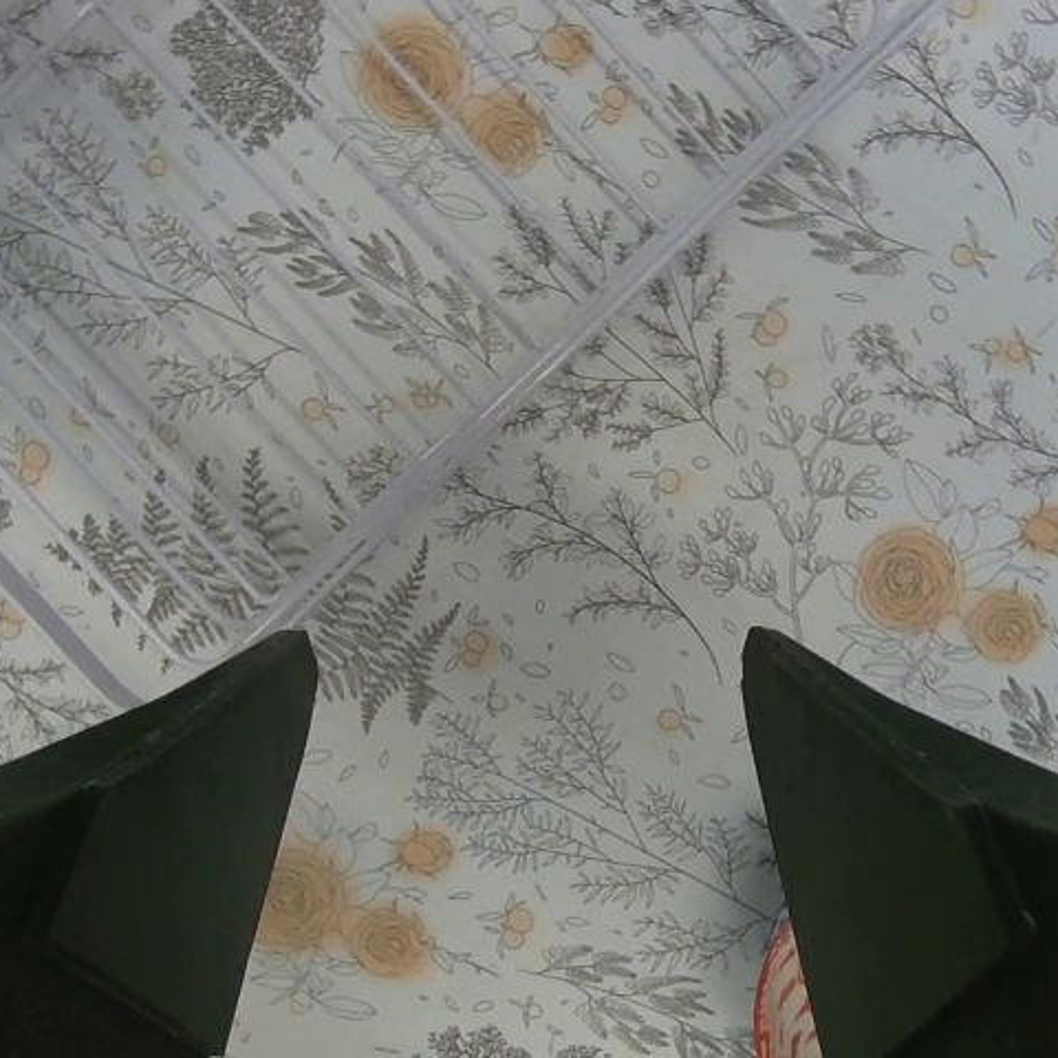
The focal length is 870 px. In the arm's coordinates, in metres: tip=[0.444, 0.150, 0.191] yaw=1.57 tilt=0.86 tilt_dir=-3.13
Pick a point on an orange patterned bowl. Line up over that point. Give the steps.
Orange patterned bowl: at (790, 1003)
Spot straight below the gripper: (541, 584)
Gap right in the image ≈ 0.090 m
Gap up in the image ≈ -0.151 m
Image right, in the arm's axes = (cos(yaw), sin(yaw)) = (cos(1.57), sin(1.57)) = (0.001, 1.000)
Image up, in the arm's axes = (-sin(yaw), cos(yaw)) = (-1.000, 0.001)
Move = gap right · image right + gap up · image up = 0.090 · (0.001, 1.000) + (-0.151) · (-1.000, 0.001) = (0.151, 0.090) m
New position = tip + move = (0.444, 0.150) + (0.151, 0.090) = (0.595, 0.240) m
Distance to move = √(0.151² + 0.090²) = 0.176 m
Lined up before the move (within 0.02 m)? 0.176 ≥ 0.02, so no
